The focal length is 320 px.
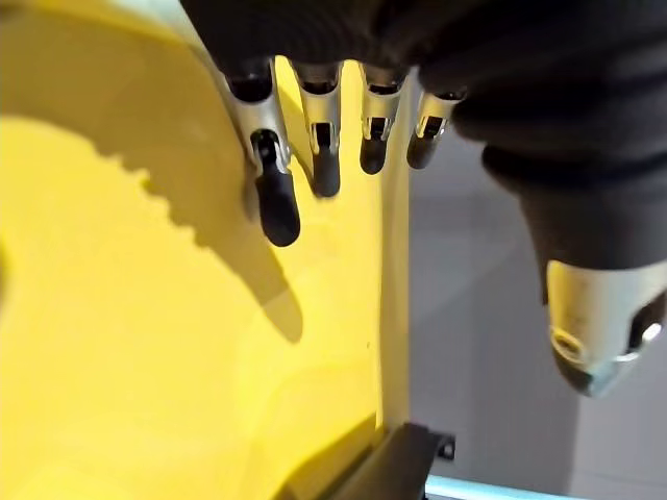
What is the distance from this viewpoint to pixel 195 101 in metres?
0.112

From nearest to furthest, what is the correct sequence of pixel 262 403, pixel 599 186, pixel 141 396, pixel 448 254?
pixel 599 186 < pixel 141 396 < pixel 262 403 < pixel 448 254

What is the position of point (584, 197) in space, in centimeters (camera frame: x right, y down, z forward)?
(5.5, -1.6, 7.2)

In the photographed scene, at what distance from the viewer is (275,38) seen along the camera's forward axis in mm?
65

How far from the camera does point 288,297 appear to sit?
0.158 meters

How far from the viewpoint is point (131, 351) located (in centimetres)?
10.0

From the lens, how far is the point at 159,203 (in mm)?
106

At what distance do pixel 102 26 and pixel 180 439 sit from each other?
12.9cm

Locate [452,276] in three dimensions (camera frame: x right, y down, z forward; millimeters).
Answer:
(236, 16, 669)

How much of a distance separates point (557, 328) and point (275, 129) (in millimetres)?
111

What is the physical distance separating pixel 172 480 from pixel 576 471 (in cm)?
76.1

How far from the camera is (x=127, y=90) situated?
97mm

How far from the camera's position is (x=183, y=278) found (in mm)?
113

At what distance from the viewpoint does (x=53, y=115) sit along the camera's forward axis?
3.28 inches

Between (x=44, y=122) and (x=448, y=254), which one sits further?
(x=448, y=254)

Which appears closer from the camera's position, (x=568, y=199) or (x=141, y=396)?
(x=568, y=199)

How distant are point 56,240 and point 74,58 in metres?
0.048

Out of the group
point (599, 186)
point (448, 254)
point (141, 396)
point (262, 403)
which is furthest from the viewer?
point (448, 254)

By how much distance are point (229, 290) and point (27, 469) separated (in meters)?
0.073

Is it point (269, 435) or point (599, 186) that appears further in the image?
point (269, 435)

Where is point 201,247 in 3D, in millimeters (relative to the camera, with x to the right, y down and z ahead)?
(-49, -8, 119)

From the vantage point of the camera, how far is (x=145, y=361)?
104 mm
